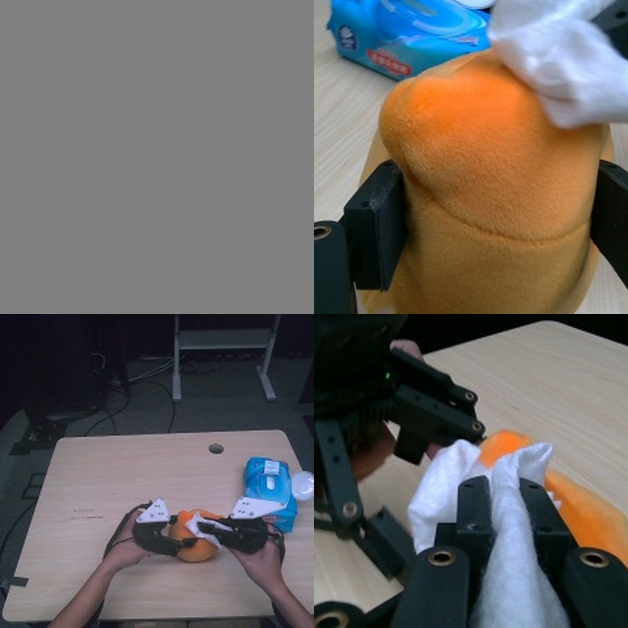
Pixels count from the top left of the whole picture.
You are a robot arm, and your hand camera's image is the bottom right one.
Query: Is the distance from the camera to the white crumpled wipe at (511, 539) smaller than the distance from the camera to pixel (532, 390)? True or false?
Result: true
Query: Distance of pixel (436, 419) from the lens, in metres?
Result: It's roughly 0.17 m from the lens.
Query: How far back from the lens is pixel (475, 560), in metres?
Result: About 0.08 m.
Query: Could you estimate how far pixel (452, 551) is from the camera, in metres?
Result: About 0.07 m from the camera.
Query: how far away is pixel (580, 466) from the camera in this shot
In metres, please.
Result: Its depth is about 0.33 m.
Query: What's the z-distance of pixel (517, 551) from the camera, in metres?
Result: Maybe 0.07 m.
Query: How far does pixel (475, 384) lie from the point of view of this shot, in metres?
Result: I'd say 0.47 m.
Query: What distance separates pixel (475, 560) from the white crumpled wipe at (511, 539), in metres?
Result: It's about 0.01 m.
